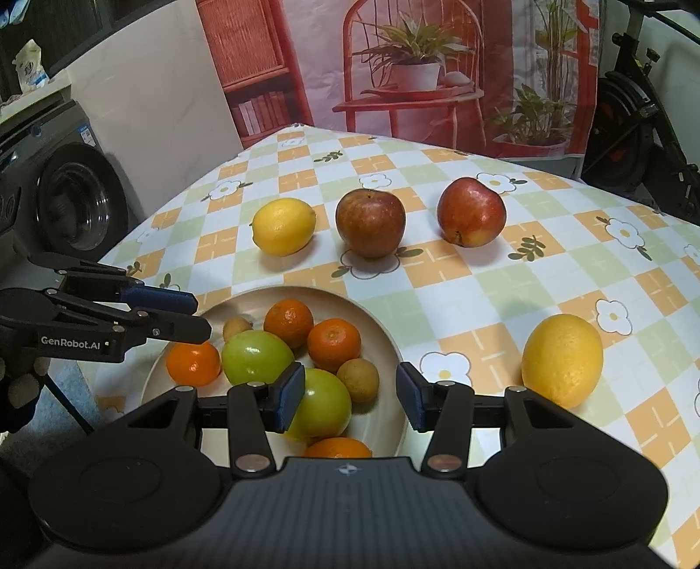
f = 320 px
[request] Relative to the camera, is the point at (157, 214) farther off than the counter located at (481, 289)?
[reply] yes
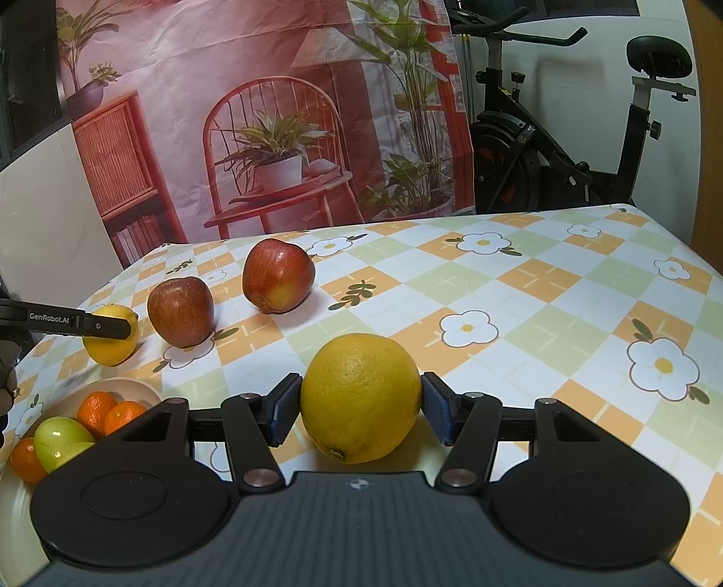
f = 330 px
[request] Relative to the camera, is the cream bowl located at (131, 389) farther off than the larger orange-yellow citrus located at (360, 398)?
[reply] yes
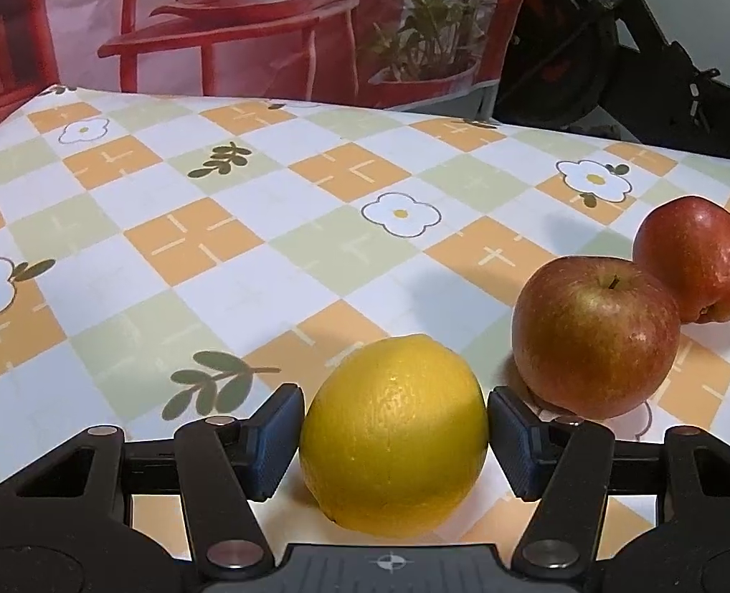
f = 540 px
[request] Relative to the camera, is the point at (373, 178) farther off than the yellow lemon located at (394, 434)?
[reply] yes
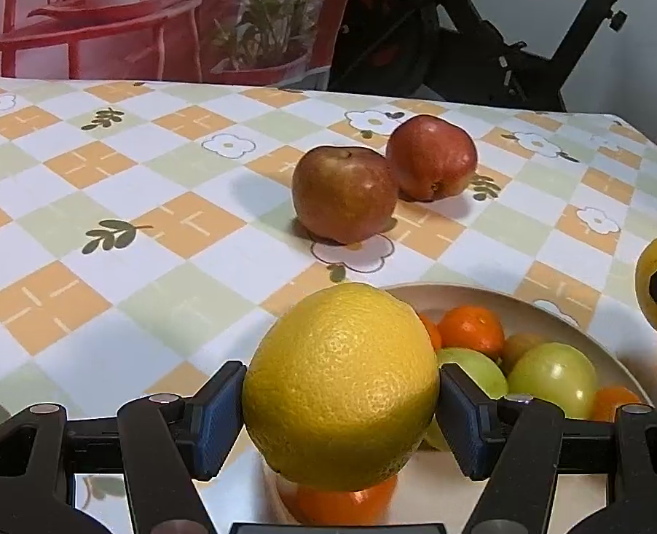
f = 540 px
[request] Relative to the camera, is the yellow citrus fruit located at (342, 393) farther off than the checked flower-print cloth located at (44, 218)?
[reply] no
